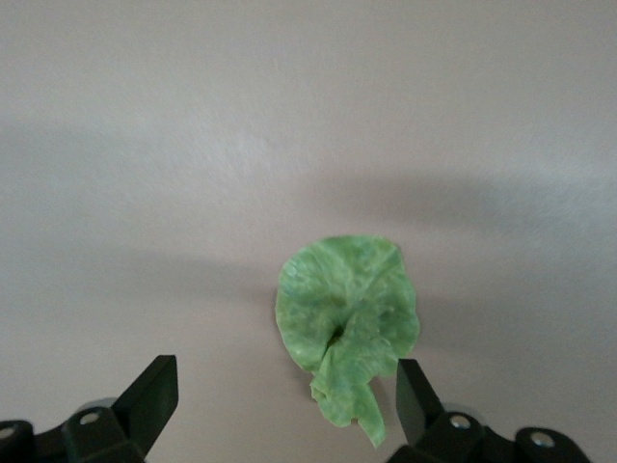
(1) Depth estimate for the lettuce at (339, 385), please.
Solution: Approximately 26.6 centimetres.
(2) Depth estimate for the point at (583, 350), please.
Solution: Approximately 25.4 centimetres.
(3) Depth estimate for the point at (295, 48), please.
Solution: Approximately 24.0 centimetres.
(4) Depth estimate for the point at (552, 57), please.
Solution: Approximately 22.9 centimetres.
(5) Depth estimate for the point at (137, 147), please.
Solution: Approximately 25.7 centimetres.
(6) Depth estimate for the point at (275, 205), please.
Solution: Approximately 25.6 centimetres.
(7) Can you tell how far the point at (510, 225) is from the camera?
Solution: Approximately 24.6 centimetres.
